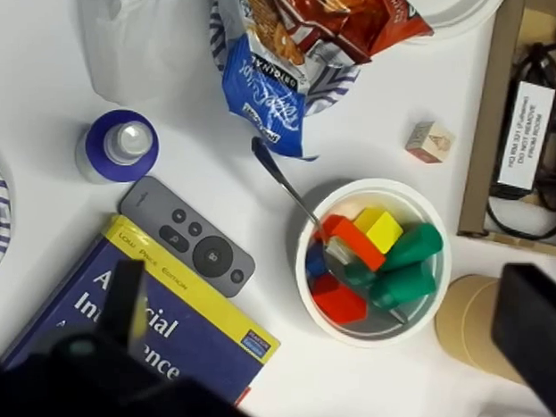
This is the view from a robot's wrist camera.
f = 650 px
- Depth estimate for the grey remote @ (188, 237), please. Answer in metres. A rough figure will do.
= 0.60
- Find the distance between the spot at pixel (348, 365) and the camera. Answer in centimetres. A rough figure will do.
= 67
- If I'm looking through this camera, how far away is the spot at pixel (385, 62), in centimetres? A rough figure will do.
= 67
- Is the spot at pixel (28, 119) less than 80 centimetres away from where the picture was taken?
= Yes
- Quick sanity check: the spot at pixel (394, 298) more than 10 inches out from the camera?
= Yes
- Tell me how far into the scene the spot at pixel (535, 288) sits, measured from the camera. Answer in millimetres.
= 150
